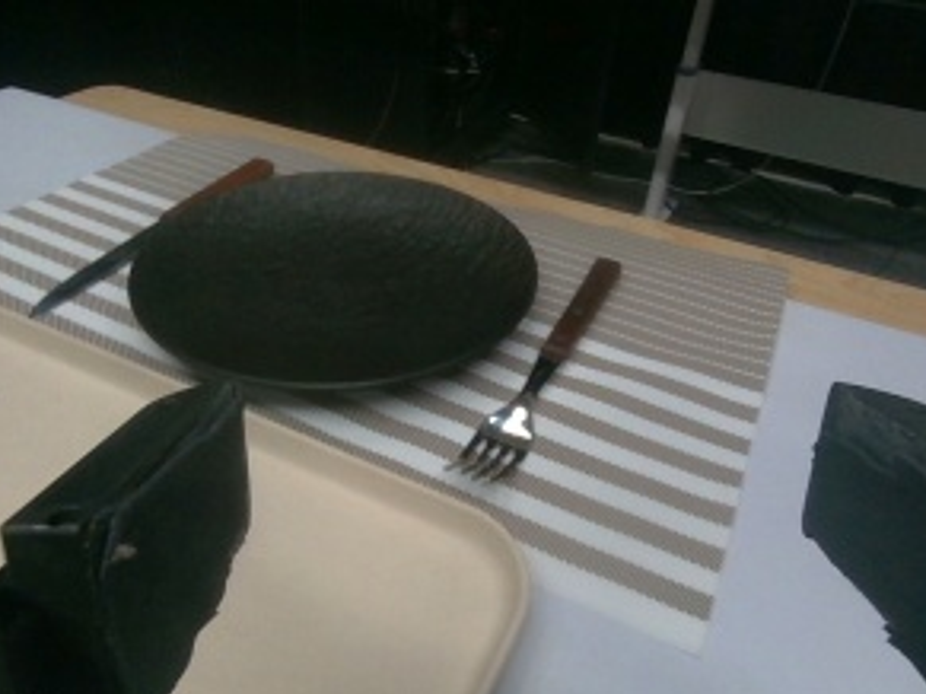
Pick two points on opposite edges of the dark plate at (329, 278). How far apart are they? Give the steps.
Actual size ≈ 20.2 cm
Opposite edges: (132, 280), (536, 280)
Size in the image = 536 − 132 = 404 px
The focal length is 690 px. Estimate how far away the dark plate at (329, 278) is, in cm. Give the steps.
Depth = focal length × actual size / size in the image = 690 × 20.2 / 404 = 34.5 cm
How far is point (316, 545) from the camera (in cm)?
25.2
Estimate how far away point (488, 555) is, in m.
0.250
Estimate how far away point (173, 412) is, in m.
0.081
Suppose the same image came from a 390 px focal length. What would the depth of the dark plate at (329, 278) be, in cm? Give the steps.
Depth = focal length × actual size / size in the image = 390 × 20.2 / 404 = 19.5 cm
